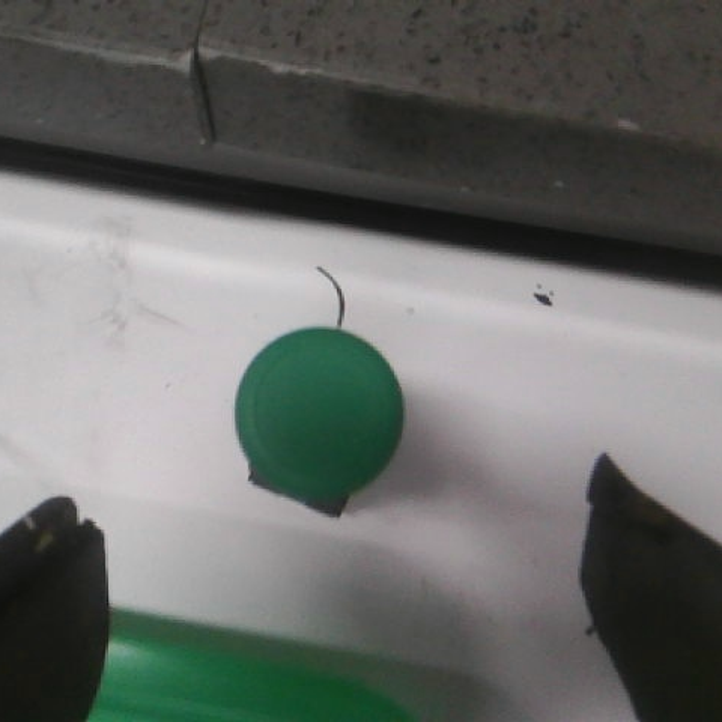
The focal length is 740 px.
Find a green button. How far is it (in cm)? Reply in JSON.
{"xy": [319, 415], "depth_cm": 16.7}
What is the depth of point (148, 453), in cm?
23.4
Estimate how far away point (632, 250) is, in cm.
26.3
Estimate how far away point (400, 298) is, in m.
0.254
